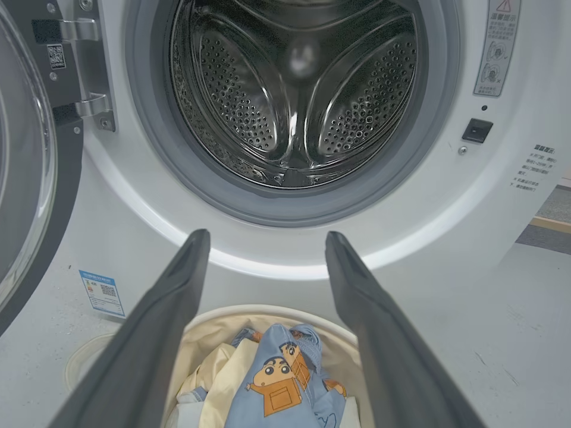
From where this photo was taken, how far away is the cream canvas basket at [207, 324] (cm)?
The camera is 39.1 cm from the cream canvas basket at [207, 324].
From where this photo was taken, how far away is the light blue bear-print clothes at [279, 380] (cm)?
The camera is 30.5 cm from the light blue bear-print clothes at [279, 380].
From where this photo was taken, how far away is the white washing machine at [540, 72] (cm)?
The camera is 24.5 cm from the white washing machine at [540, 72].
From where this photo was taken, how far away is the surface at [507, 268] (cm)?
The camera is 92.8 cm from the surface at [507, 268].
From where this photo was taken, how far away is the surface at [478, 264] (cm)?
The camera is 36.1 cm from the surface at [478, 264].
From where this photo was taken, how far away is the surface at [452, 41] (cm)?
The camera is 24.8 cm from the surface at [452, 41].
